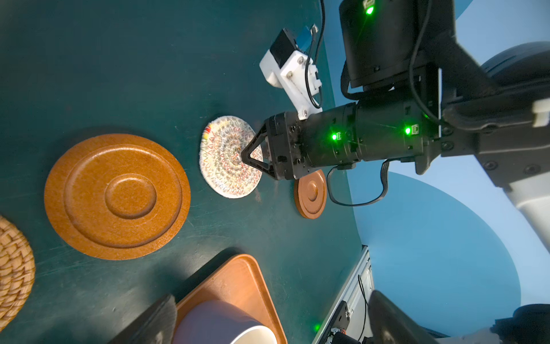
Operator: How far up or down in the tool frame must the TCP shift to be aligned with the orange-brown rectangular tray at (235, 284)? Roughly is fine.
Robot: Down by 0.15 m.
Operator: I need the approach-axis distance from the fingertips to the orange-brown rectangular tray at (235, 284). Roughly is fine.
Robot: 0.12 m.
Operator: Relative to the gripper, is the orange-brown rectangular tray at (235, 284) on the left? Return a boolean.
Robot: True
